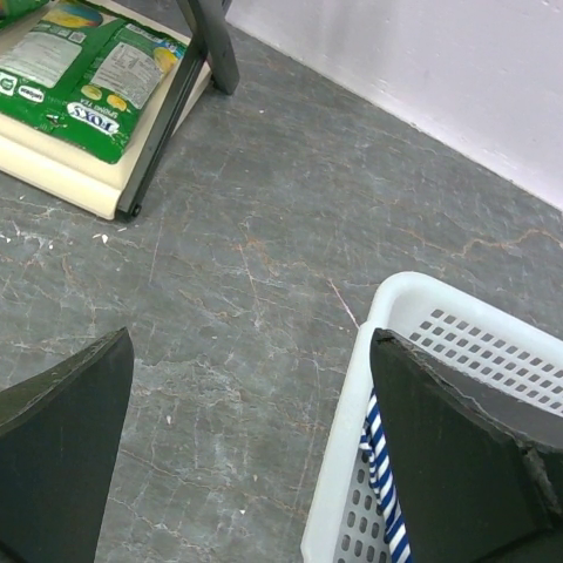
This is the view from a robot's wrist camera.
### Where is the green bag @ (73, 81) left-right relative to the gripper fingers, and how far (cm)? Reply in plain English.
The side-to-side move that centers the gripper on the green bag @ (73, 81) is 15.5cm to the left.

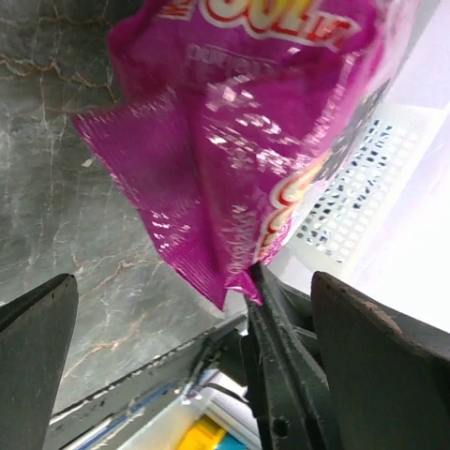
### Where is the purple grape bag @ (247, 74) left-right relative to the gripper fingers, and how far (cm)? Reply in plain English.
The side-to-side move that centers the gripper on the purple grape bag @ (247, 74) is 1.6cm to the right.

